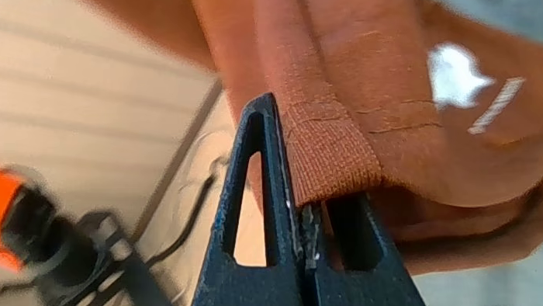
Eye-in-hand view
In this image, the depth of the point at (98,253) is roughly 2.2 ft.
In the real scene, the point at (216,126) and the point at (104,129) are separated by 1.4 ft, point to point.
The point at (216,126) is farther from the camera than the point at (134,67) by 1.1 ft.
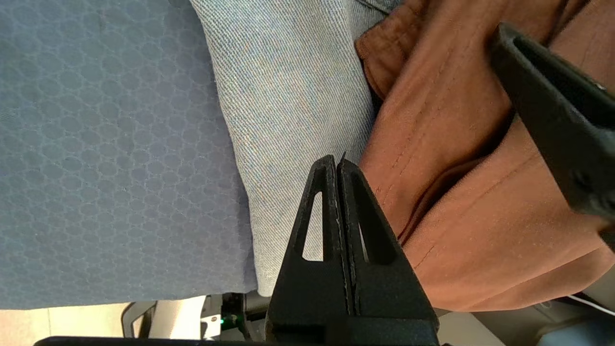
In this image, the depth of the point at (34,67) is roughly 0.4 ft.
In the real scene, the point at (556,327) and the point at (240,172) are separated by 5.3 ft, point to point.
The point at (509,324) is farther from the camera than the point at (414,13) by 3.9 ft.
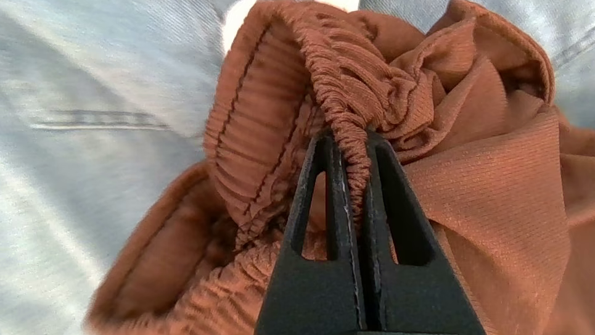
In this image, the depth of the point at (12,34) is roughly 0.6 ft.
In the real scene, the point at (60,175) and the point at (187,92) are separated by 0.3 ft, point to point.
